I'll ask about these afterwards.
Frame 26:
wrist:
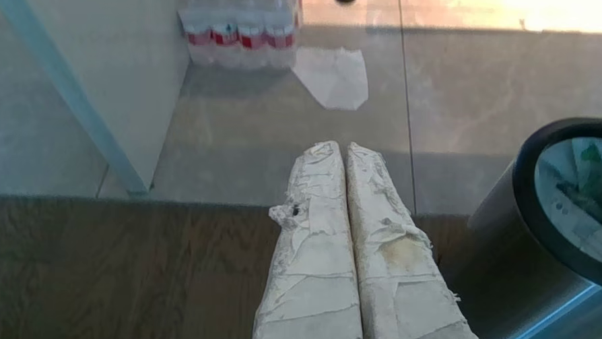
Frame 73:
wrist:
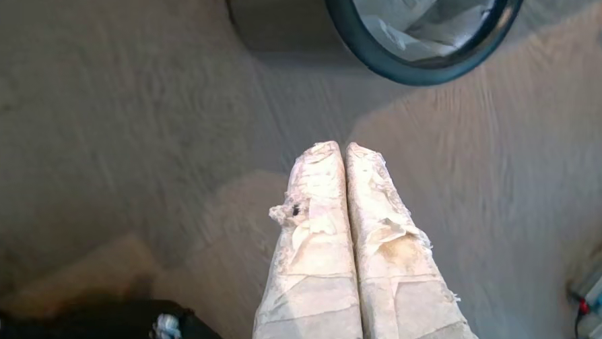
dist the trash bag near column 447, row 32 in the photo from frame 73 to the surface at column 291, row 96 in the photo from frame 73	12.3 in
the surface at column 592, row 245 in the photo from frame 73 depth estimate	42.4 in
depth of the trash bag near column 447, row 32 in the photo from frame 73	18.2 in
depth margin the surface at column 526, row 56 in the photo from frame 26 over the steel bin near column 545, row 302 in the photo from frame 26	22.5 in
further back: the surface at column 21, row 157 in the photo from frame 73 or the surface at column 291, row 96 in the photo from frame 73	the surface at column 291, row 96 in the photo from frame 73
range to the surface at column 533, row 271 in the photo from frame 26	18.6 in
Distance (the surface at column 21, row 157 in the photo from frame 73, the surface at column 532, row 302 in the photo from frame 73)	43.7 in
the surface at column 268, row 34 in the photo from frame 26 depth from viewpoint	38.6 in
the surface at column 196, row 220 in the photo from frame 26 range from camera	32.8 in
